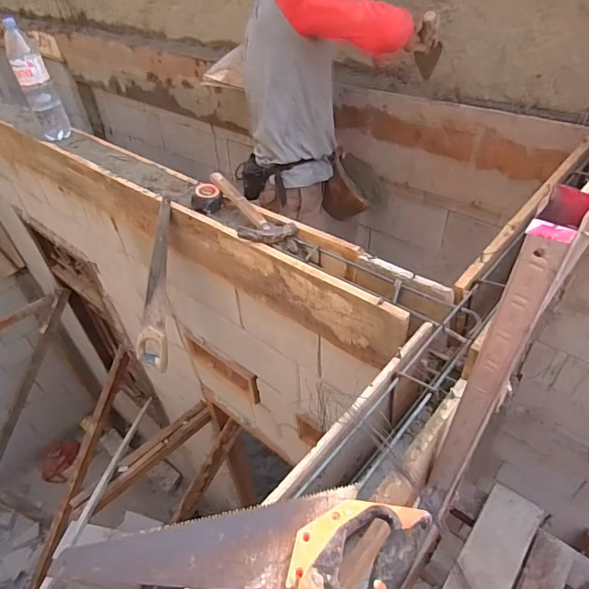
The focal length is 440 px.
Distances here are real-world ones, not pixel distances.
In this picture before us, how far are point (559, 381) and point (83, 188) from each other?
182.8 centimetres

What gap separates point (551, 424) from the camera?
1831mm

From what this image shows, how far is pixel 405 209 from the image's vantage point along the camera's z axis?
1.764 meters

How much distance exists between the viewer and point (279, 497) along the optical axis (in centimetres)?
54.5

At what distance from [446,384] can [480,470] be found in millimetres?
1922

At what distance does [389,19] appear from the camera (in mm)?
1027

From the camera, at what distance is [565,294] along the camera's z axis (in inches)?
58.87

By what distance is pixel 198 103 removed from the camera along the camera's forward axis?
2288mm

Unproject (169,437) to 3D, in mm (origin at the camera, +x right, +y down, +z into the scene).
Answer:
(-519, 594, 1776)

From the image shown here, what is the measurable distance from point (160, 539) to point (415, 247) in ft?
5.023

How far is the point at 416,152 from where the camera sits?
5.298 feet

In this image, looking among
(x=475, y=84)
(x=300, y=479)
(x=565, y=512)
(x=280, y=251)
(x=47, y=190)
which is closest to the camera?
(x=300, y=479)

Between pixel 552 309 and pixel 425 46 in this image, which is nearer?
pixel 425 46

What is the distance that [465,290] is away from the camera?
820 mm

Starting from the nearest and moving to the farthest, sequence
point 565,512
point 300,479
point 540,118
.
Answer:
point 300,479, point 540,118, point 565,512

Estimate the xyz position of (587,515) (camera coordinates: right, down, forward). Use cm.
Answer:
(124.5, 93.8, 187.0)

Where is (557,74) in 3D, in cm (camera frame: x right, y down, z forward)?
(75.5, -62.9, 133.5)

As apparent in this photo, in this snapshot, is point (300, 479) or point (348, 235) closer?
point (300, 479)

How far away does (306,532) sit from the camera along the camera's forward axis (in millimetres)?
488

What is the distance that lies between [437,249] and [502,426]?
0.946 m

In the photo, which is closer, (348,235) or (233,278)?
(233,278)

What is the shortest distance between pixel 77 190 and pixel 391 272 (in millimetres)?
1163

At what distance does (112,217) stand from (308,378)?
842mm
